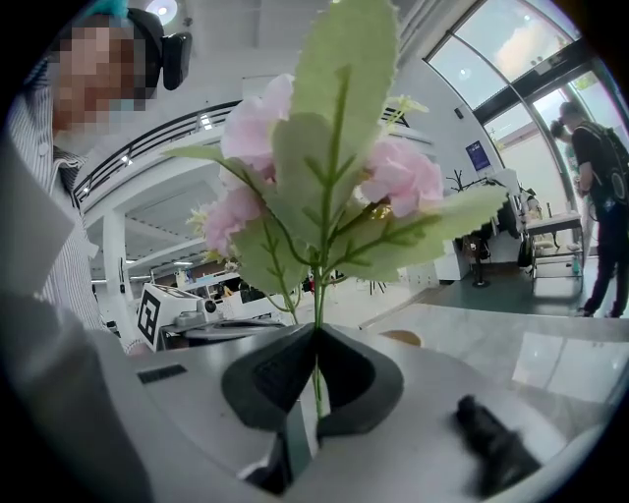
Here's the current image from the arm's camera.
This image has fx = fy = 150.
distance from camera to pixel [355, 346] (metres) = 0.1
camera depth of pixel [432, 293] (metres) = 2.6
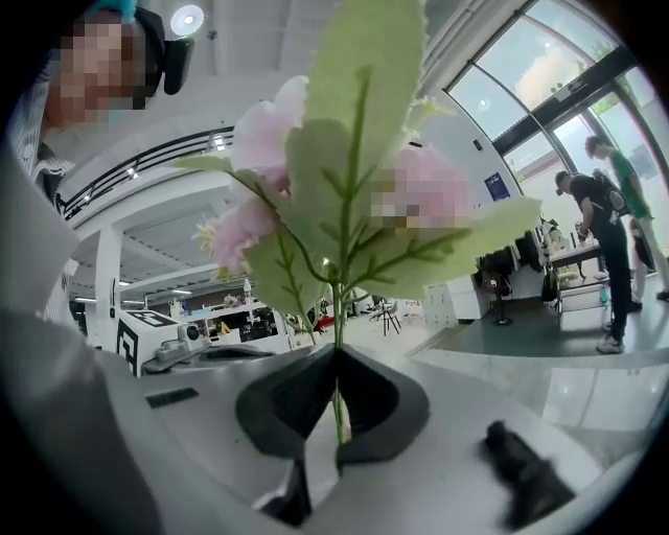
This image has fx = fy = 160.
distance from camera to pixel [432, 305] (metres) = 3.1
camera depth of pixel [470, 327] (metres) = 2.0
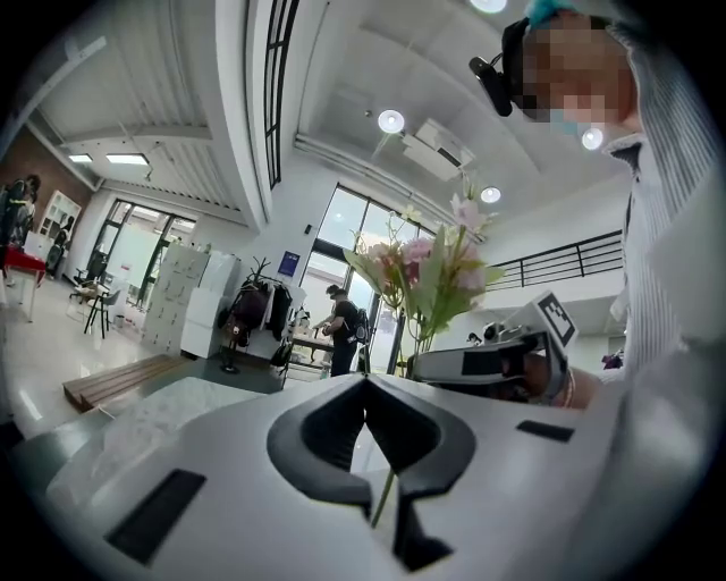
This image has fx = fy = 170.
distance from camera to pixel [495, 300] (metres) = 4.1
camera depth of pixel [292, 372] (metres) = 2.7
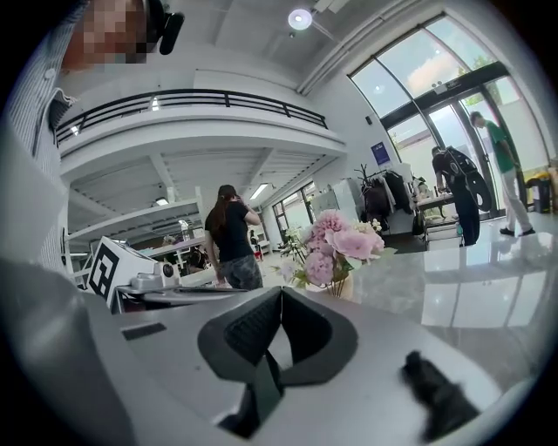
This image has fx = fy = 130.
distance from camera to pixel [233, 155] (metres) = 2.4
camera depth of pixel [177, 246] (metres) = 1.1
